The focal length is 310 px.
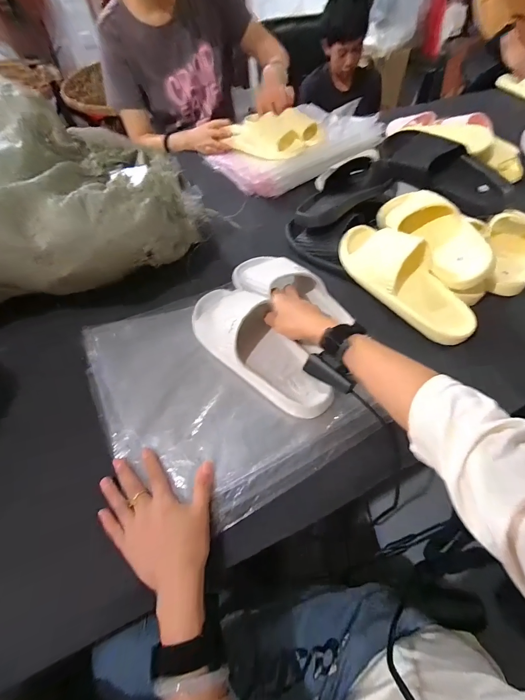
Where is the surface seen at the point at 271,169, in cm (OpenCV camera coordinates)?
(2.0, -42.0, 72.9)

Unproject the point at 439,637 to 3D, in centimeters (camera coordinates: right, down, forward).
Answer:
(22.0, 35.7, 38.9)

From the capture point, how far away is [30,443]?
0.500 m

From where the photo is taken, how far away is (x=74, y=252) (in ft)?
1.396

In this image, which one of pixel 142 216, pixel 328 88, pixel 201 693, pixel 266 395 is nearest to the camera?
pixel 201 693

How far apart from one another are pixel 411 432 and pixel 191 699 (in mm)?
311

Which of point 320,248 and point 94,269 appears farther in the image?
point 320,248

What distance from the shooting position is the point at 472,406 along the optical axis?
11.30 inches

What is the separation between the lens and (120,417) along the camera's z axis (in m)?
0.426

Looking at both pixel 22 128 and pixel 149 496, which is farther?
pixel 22 128

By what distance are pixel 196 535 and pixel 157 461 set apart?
106 mm

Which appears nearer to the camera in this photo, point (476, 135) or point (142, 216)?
point (142, 216)

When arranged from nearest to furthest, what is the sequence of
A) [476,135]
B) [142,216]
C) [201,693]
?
1. [201,693]
2. [142,216]
3. [476,135]

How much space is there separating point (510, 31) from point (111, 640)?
1.947m

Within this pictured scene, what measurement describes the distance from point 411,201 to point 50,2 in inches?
103.16

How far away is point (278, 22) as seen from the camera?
4.522ft

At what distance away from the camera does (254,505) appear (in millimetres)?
369

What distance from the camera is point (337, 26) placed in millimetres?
1263

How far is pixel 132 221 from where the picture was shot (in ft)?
1.538

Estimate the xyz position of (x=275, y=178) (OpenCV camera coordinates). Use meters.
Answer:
(0.031, -0.401, 0.734)

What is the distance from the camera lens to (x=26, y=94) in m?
0.509

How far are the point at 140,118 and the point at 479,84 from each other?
4.441 feet

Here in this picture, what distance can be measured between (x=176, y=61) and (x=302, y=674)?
1367mm
